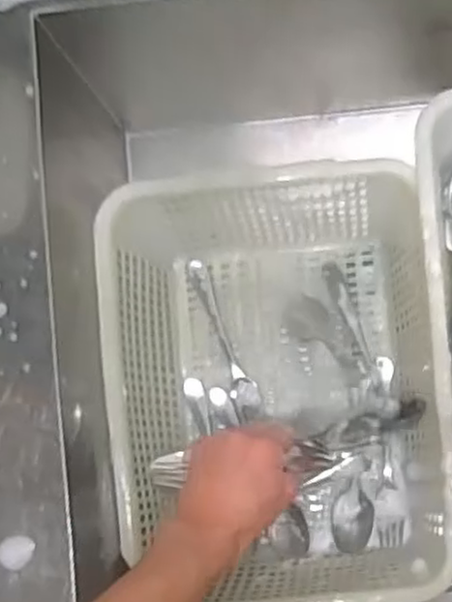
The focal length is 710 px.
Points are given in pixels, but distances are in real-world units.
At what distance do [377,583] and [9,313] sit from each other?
0.382 meters

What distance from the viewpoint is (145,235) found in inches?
35.43

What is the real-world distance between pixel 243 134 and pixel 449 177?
9.43 inches

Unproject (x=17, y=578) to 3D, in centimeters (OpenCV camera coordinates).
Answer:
(-15.9, 21.2, 54.1)

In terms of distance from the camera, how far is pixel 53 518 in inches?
21.38

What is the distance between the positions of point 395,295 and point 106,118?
0.334 m

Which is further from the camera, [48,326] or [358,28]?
[358,28]

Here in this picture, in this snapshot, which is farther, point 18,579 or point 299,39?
point 299,39

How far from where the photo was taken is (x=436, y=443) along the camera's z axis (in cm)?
59.2

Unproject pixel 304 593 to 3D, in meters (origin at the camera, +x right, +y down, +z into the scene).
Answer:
(0.068, 0.264, 0.605)

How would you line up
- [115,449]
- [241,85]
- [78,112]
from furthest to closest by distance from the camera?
[241,85], [78,112], [115,449]

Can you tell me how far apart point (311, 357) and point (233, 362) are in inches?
3.18

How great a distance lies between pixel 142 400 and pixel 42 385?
0.448ft

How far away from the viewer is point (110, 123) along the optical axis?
0.789 meters

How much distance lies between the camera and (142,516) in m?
0.641

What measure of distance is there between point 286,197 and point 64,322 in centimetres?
25.6

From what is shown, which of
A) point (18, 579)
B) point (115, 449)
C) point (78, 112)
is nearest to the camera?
point (18, 579)

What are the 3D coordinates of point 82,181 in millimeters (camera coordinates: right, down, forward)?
(-121, -97, 687)

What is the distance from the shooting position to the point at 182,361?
0.766 metres

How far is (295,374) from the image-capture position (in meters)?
0.739

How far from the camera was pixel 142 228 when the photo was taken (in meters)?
0.897

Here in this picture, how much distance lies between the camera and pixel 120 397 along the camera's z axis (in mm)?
658

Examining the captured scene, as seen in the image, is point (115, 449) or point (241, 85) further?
point (241, 85)
